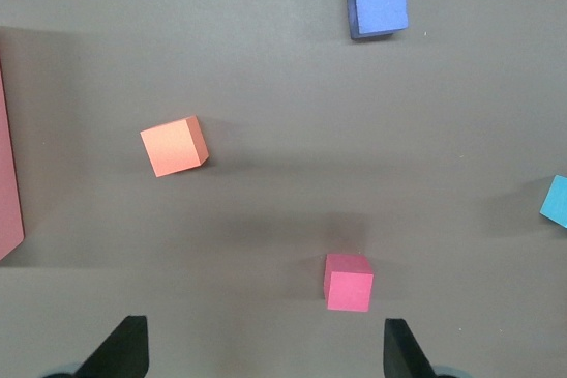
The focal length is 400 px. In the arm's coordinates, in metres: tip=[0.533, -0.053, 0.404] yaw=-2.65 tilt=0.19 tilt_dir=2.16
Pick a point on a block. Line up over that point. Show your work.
Block: pixel (176, 145)
Spot straight below the gripper: (279, 140)
Offset right in the image: about -0.126 m
Offset up in the image: about 0.010 m
Image right, in the arm's axes = (cos(yaw), sin(yaw)) = (cos(-2.65), sin(-2.65)) = (-0.882, -0.472)
Image up, in the arm's axes = (-sin(yaw), cos(yaw)) = (0.472, -0.882)
Move = offset right * image right + offset up * image up = -0.126 * (-0.882, -0.472) + 0.010 * (0.472, -0.882) = (0.116, 0.051) m
Goal = tip + move = (0.533, -0.053) + (0.116, 0.051) = (0.649, -0.002) m
Distance to move = sqrt(0.116^2 + 0.051^2) = 0.127 m
Lined up before moving (within 0.02 m)? 0.127 >= 0.02, so no
